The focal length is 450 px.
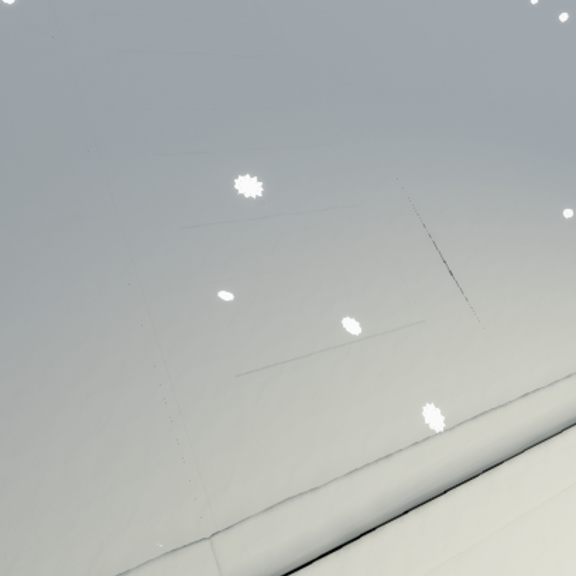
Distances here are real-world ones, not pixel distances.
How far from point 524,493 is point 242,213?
329 centimetres

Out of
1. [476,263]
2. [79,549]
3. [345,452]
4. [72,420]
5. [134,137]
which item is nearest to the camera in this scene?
[79,549]

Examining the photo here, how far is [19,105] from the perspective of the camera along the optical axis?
4.22 meters

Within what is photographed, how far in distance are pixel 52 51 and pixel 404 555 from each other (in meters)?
5.28

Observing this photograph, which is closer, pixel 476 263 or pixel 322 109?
pixel 476 263

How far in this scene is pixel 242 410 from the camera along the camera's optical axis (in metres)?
3.28

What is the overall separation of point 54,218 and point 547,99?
23.2 feet

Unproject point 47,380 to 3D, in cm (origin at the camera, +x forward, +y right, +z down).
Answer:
(306, -159, 63)

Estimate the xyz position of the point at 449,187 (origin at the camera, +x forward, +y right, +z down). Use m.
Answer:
(5.25, 1.88, -1.14)

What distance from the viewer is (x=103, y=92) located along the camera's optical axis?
4561 mm

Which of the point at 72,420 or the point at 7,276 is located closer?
the point at 72,420

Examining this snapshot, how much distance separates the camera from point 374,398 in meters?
3.59

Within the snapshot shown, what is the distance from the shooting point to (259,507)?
295 centimetres

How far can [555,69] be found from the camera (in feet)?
25.0

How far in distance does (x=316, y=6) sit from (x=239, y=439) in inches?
233

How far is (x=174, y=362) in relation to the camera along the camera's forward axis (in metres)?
3.34

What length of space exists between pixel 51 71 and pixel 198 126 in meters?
1.37

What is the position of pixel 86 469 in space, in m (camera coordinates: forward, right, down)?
(2.83, -1.26, 1.15)

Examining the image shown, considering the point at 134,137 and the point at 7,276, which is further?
the point at 134,137

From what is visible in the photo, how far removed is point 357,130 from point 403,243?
1565 millimetres

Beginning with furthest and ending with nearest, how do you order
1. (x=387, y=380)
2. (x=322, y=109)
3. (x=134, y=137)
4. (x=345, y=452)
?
(x=322, y=109) → (x=134, y=137) → (x=387, y=380) → (x=345, y=452)

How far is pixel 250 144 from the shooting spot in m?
4.74

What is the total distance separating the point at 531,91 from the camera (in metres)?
7.00
